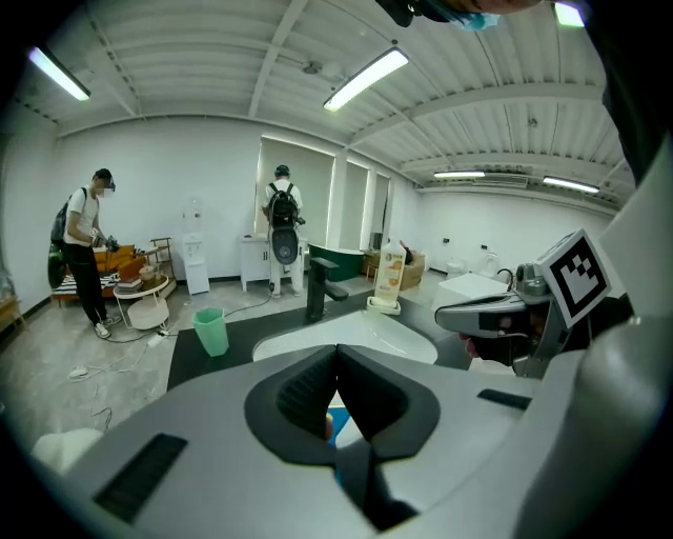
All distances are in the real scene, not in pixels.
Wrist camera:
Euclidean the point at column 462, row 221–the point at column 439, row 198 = 1.10m
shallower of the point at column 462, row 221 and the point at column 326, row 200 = the point at column 326, row 200
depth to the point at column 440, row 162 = 2.96m
